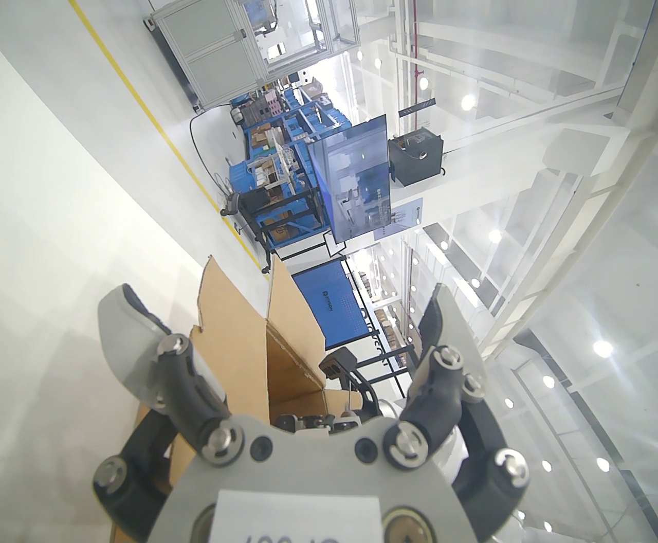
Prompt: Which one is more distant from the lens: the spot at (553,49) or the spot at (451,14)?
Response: The spot at (451,14)

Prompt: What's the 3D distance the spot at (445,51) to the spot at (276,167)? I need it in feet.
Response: Around 12.7 ft

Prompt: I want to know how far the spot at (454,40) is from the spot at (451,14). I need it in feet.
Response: Around 1.5 ft

